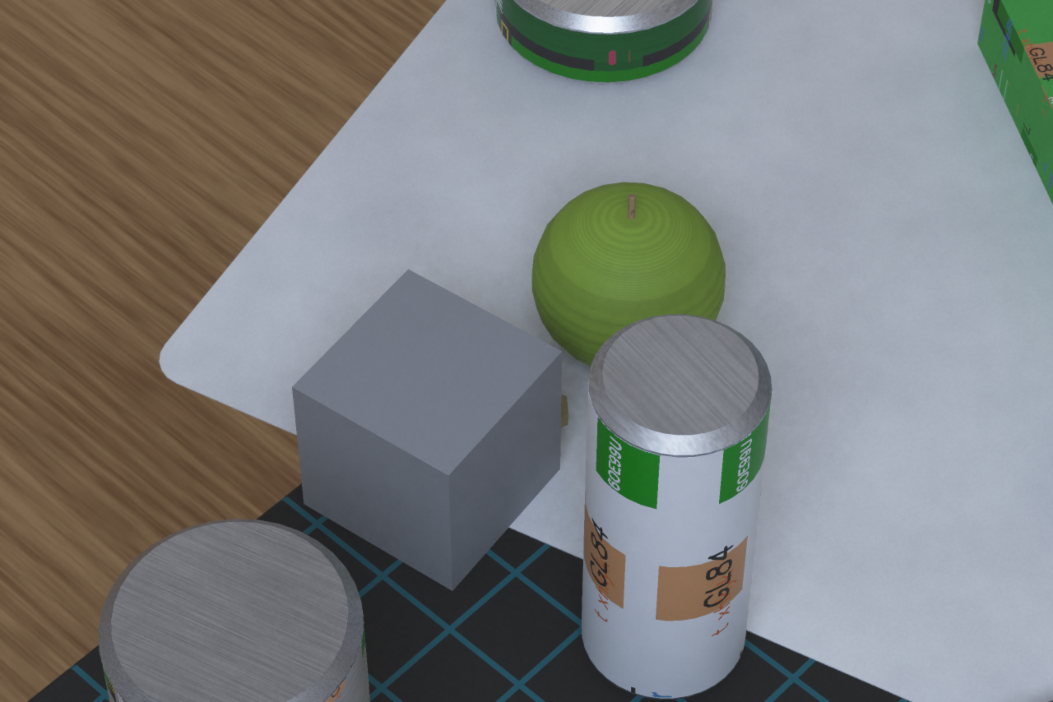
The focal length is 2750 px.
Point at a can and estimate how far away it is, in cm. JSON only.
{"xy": [672, 502], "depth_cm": 79.4}
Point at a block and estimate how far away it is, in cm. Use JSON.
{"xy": [429, 427], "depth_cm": 87.1}
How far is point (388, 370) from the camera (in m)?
0.886
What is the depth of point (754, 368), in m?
0.793
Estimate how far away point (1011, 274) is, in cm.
99.6
